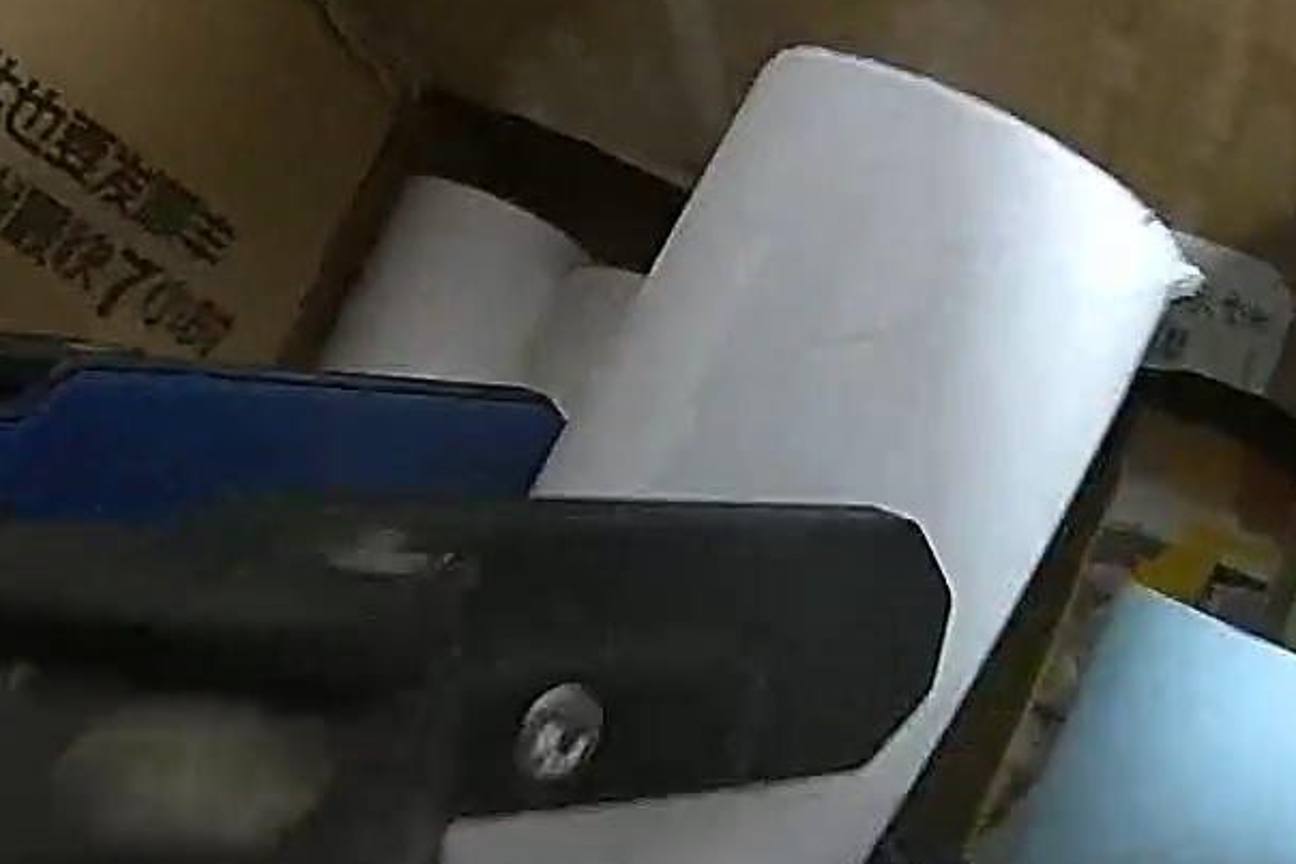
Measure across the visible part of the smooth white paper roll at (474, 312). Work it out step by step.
Actual size ≈ 3.6 cm
Opposite edges: (367, 264), (534, 339)
Size in pixels = √((534 − 367)² + (339 − 264)²) = 183 px
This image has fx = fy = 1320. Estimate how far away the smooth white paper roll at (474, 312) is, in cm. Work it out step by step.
Distance from the camera = focal length × actual size / size in pixels = 1320 × 3.6 / 183 = 26.0 cm
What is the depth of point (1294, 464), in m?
0.19
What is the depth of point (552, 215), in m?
0.25
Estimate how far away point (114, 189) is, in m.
0.19
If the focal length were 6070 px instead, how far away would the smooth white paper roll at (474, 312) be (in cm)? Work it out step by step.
Distance from the camera = focal length × actual size / size in pixels = 6070 × 3.6 / 183 = 119.4 cm
